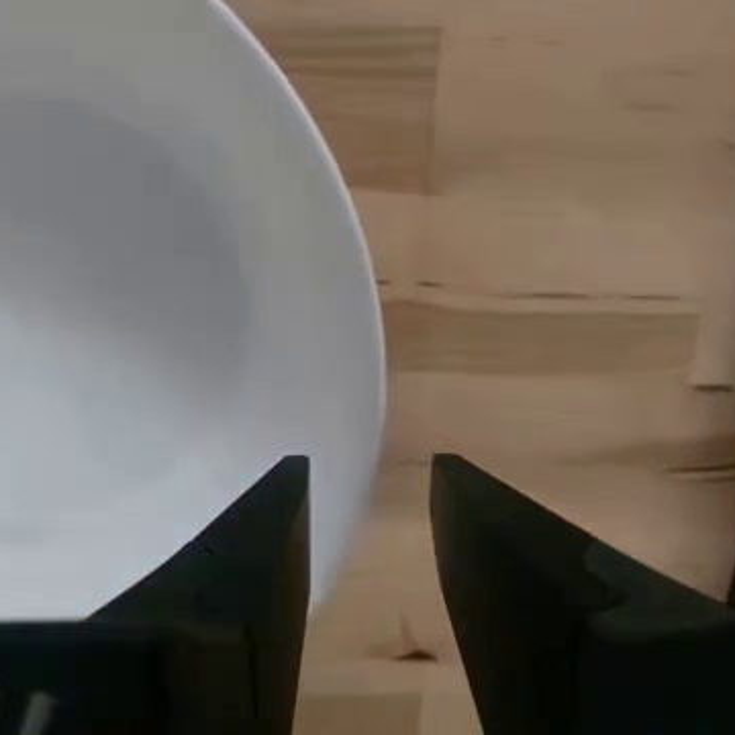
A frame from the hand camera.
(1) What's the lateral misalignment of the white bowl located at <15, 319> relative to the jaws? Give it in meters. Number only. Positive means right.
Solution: -0.088
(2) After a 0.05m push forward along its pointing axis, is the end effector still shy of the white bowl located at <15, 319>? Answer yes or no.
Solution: Yes.
